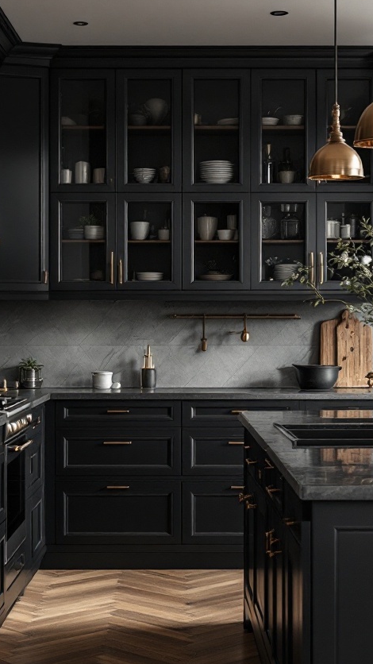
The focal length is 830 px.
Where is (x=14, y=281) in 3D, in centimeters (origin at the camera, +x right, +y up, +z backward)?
(-100, 29, -483)

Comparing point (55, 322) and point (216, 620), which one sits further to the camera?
point (55, 322)

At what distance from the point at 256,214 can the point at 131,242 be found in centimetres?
76

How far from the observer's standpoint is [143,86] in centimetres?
495

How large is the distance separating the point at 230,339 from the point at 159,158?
122 centimetres

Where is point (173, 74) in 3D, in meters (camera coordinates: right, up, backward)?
(-0.08, 1.52, -4.94)

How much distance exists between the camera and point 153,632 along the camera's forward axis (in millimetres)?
3678

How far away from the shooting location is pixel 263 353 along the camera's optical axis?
533 cm

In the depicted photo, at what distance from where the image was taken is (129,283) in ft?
16.1

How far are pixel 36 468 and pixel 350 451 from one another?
227 centimetres

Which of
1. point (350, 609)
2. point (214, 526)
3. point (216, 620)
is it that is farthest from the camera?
point (214, 526)

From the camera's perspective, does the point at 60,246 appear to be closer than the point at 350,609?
No

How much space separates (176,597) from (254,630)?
89cm

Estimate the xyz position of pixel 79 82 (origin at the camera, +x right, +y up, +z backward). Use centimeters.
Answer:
(-63, 148, -494)

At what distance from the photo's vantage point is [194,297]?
4.93 metres

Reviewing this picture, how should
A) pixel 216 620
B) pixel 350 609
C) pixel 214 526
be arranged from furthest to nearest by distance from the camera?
1. pixel 214 526
2. pixel 216 620
3. pixel 350 609

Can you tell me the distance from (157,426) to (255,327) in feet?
3.34

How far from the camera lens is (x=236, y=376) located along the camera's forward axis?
17.5 ft

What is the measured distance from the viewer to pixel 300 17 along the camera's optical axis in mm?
4395

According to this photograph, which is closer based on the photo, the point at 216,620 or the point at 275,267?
the point at 216,620

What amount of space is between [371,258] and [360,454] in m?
2.52

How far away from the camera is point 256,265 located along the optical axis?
4.94 metres

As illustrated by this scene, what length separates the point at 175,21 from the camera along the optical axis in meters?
4.44
